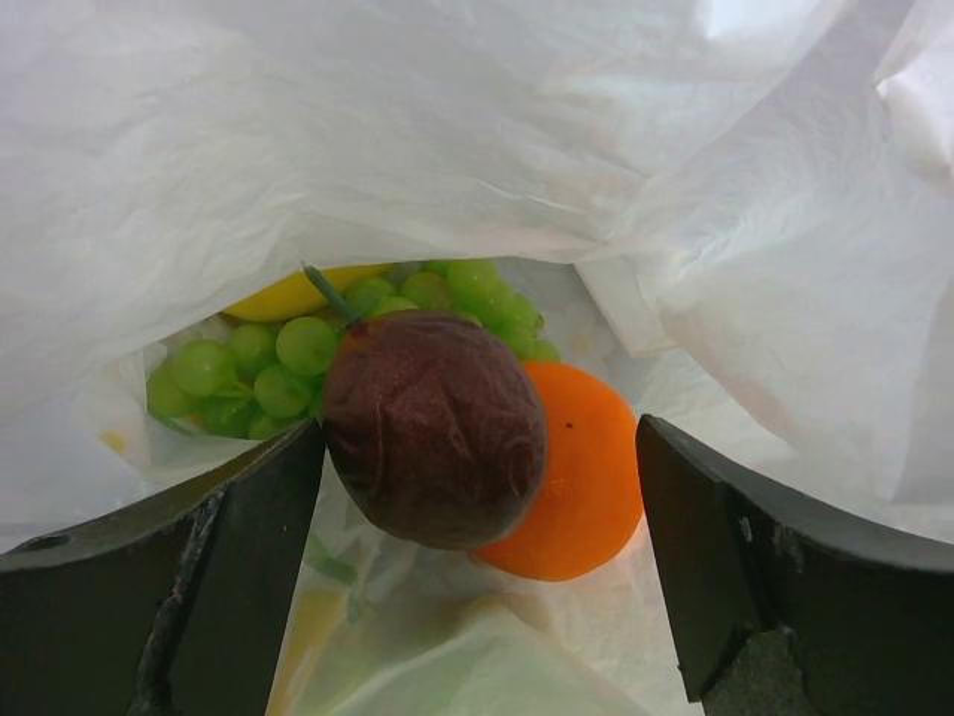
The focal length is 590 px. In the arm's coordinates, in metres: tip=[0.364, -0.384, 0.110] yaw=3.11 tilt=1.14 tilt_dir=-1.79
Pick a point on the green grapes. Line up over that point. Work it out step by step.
Green grapes: pixel (269, 373)
Going straight down, the gripper lands at: (478, 433)
Gap right in the picture ≈ -0.051 m
Gap up in the picture ≈ 0.021 m
Picture right, in the arm's axes = (cos(yaw), sin(yaw)) = (cos(3.11), sin(3.11)) = (-1.000, 0.032)
Picture up, in the arm's axes = (-sin(yaw), cos(yaw)) = (-0.032, -1.000)
Move = gap right · picture right + gap up · picture up = -0.051 · (-1.000, 0.032) + 0.021 · (-0.032, -1.000) = (0.050, -0.023) m
Goal = tip + move = (0.364, -0.384) + (0.050, -0.023) = (0.414, -0.407) m
Distance to move = √(0.050² + (-0.023)²) = 0.055 m
Lined up already (within 0.02 m)? 0.055 ≥ 0.02, so no
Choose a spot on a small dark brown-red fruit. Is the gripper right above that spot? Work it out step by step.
Small dark brown-red fruit: pixel (434, 424)
Going straight down, the gripper lands at: (478, 433)
Gap right in the picture ≈ -0.017 m
Gap up in the picture ≈ -0.001 m
Picture right, in the arm's axes = (cos(yaw), sin(yaw)) = (cos(3.11), sin(3.11)) = (-1.000, 0.032)
Picture up, in the arm's axes = (-sin(yaw), cos(yaw)) = (-0.032, -1.000)
Move = gap right · picture right + gap up · picture up = -0.017 · (-1.000, 0.032) + (-0.001) · (-0.032, -1.000) = (0.017, 0.000) m
Goal = tip + move = (0.364, -0.384) + (0.017, 0.000) = (0.381, -0.384) m
Distance to move = √(0.017² + 0.000²) = 0.017 m
Lined up (within 0.02 m)? 0.017 < 0.02, so yes
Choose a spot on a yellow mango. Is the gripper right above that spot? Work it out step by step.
Yellow mango: pixel (292, 297)
Going straight down, the gripper lands at: (478, 433)
Gap right in the picture ≈ -0.045 m
Gap up in the picture ≈ 0.046 m
Picture right, in the arm's axes = (cos(yaw), sin(yaw)) = (cos(3.11), sin(3.11)) = (-1.000, 0.032)
Picture up, in the arm's axes = (-sin(yaw), cos(yaw)) = (-0.032, -1.000)
Move = gap right · picture right + gap up · picture up = -0.045 · (-1.000, 0.032) + 0.046 · (-0.032, -1.000) = (0.044, -0.047) m
Goal = tip + move = (0.364, -0.384) + (0.044, -0.047) = (0.408, -0.431) m
Distance to move = √(0.044² + (-0.047)²) = 0.064 m
Lined up (within 0.02 m)? 0.064 ≥ 0.02, so no
